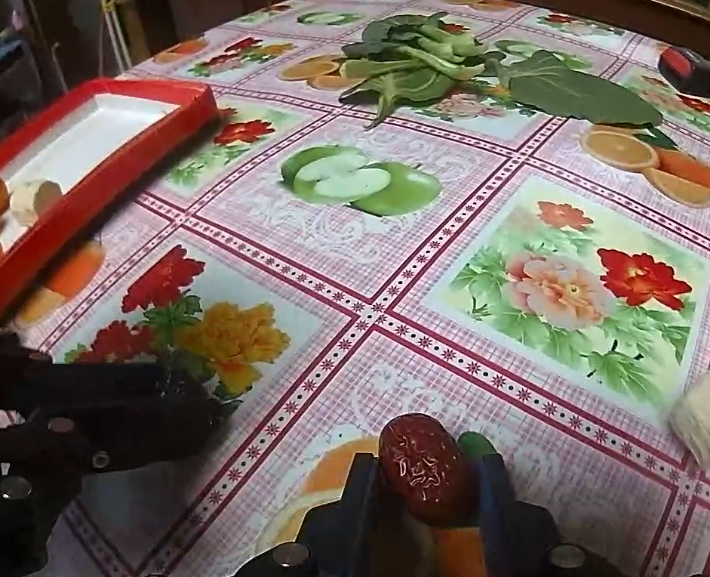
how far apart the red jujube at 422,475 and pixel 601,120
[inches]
~9.7 in

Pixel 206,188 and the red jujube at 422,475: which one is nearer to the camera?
the red jujube at 422,475

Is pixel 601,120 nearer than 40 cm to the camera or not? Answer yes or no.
yes

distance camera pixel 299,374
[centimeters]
~15.2 cm

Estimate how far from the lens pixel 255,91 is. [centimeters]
~32.8 cm

